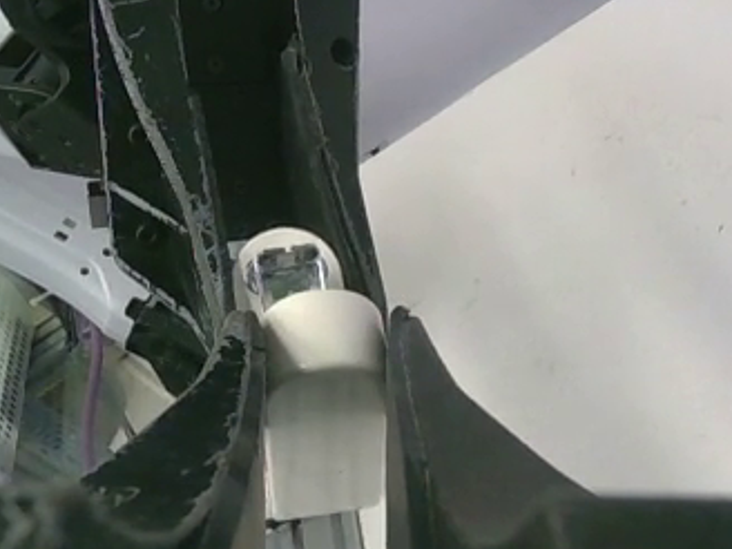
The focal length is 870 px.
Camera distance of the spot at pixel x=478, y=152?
69.8 centimetres, roughly.
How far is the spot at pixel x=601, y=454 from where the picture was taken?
Close to 47.2 centimetres.
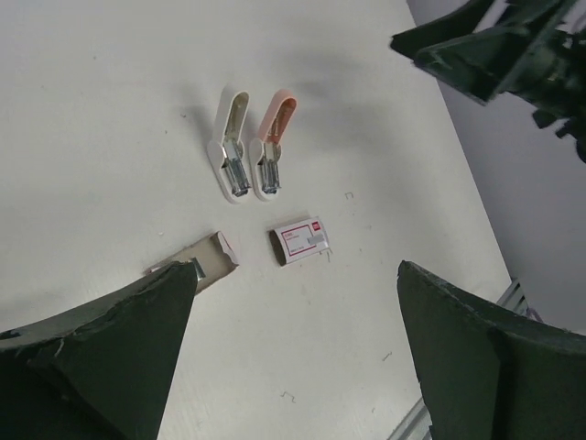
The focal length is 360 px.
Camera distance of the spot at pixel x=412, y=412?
46.1 centimetres, roughly.
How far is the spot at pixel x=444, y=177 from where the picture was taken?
Close to 67.1 centimetres.
